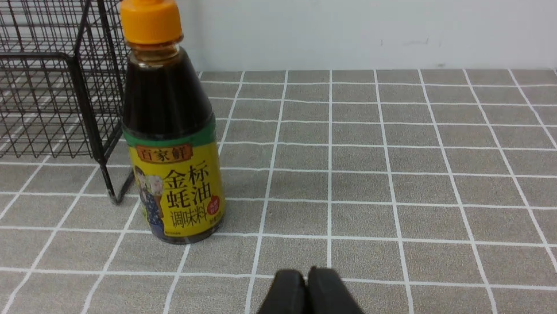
Find the depth of the point at (x=13, y=225). Give it in mm. Tell me briefly.
Somewhere near 395 mm.
Depth to the point at (x=117, y=100), please. Give it in mm. Tell me briefly.
Roughly 498 mm from the viewpoint.
Of the point at (x=1, y=218) and the point at (x=326, y=110), which is a longer way from the camera? Tell me briefly.
I think the point at (x=326, y=110).
How far is the point at (x=343, y=209) from me, looking through this camera, in mm? Tell me briefly.
It's roughly 402 mm from the lens.
Farther one, the point at (x=197, y=102) or the point at (x=211, y=0)? Tell me briefly.
That's the point at (x=211, y=0).
